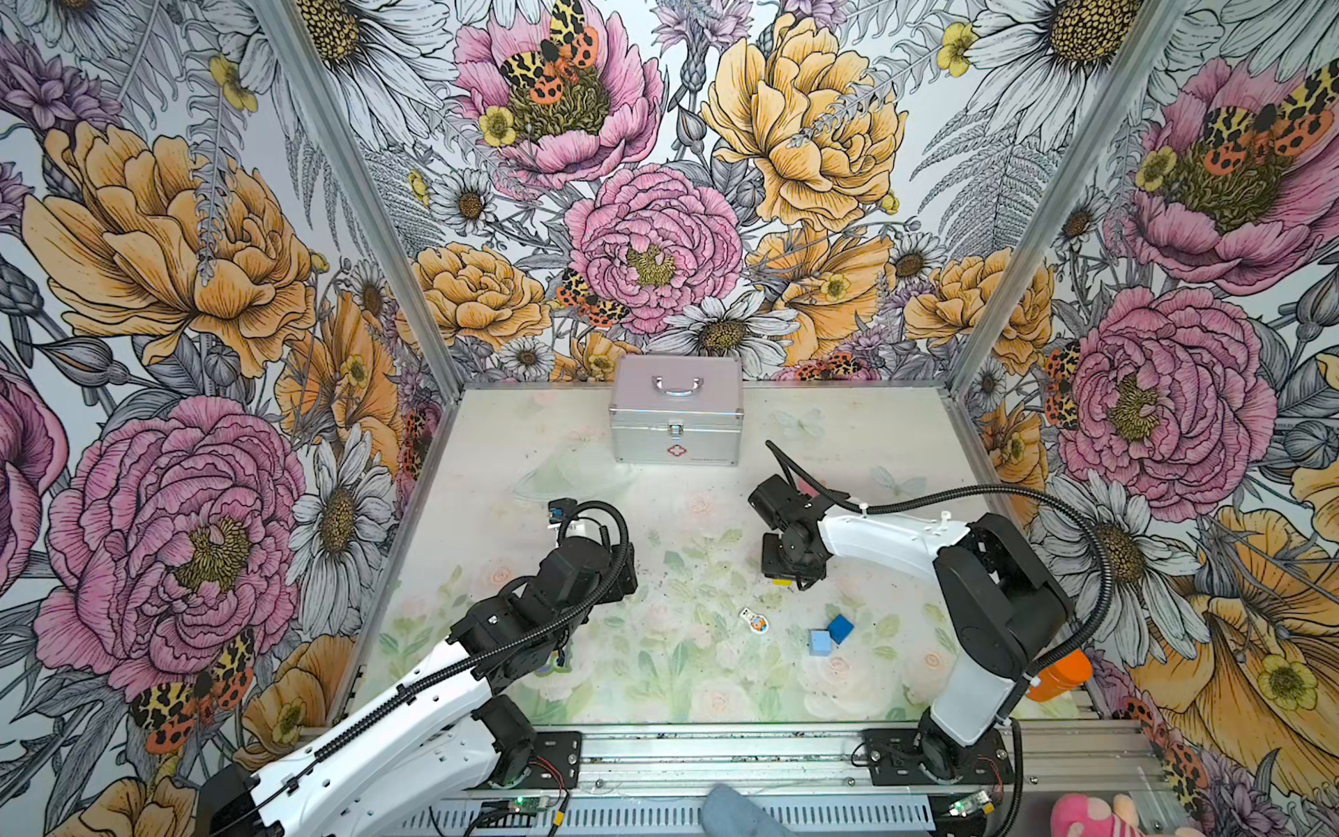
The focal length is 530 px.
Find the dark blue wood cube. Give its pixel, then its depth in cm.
(839, 628), 85.6 cm
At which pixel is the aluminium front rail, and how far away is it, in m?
(628, 782), 0.745 m
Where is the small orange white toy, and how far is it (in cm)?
(758, 623), 86.9 cm
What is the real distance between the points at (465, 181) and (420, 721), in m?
0.836
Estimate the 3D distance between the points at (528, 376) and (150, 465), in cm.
75.0
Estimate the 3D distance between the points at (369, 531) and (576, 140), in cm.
76.7
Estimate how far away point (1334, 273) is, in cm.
55.4
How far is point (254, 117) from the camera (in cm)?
69.7
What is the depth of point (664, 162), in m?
0.900
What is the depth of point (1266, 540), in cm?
61.8
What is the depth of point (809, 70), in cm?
80.0
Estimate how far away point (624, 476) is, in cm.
107.5
